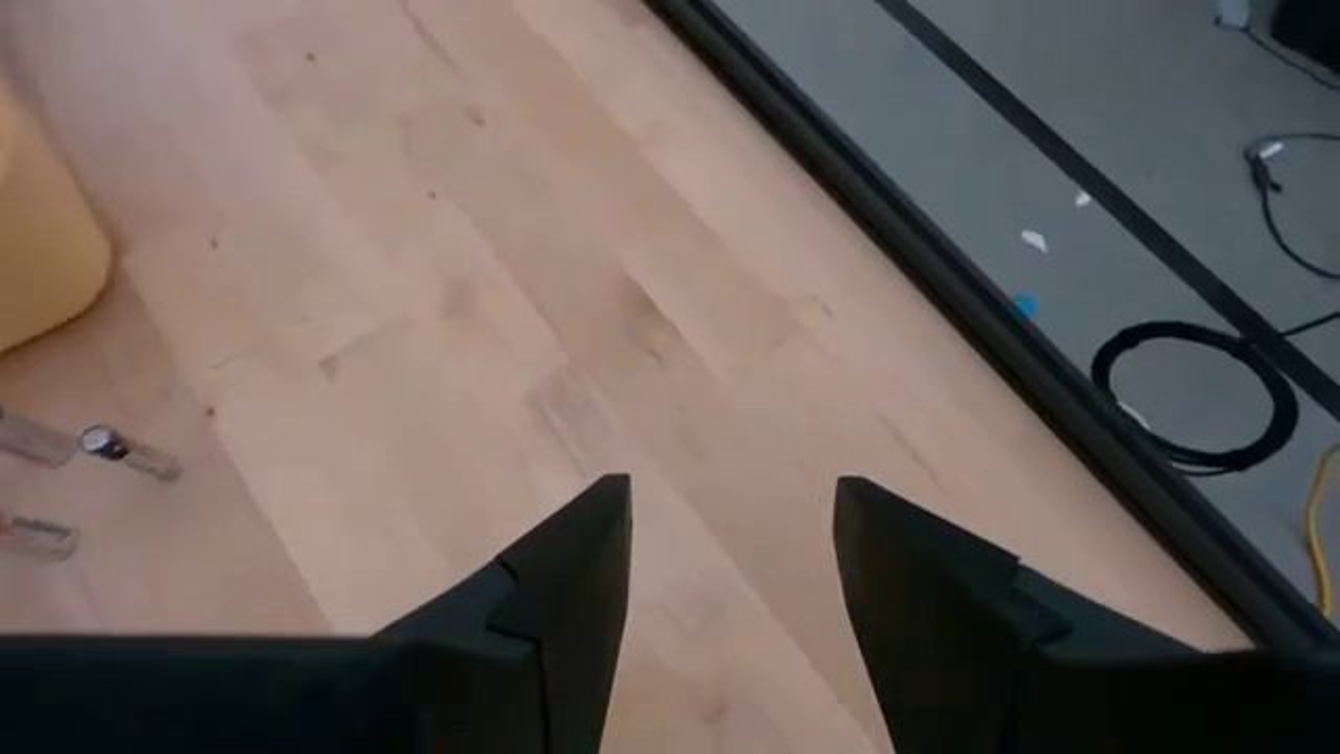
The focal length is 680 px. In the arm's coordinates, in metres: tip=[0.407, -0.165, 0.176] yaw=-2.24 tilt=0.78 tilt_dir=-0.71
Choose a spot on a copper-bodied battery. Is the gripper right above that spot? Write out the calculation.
Copper-bodied battery: at (105, 442)
Going straight down, the gripper lands at: (685, 605)
Error right in the picture ≈ -0.202 m
Error up in the picture ≈ 0.046 m
Picture right, in the arm's axes = (cos(yaw), sin(yaw)) = (cos(-2.24), sin(-2.24)) = (-0.620, -0.784)
Picture up, in the arm's axes = (-sin(yaw), cos(yaw)) = (0.784, -0.620)
Move = error right × picture right + error up × picture up = -0.202 × (-0.620, -0.784) + 0.046 × (0.784, -0.620) = (0.161, 0.130) m
Goal = tip + move = (0.407, -0.165) + (0.161, 0.130) = (0.568, -0.035) m
Distance to move = √(0.161² + 0.130²) = 0.207 m
Lined up (within 0.02 m)? 0.207 ≥ 0.02, so no
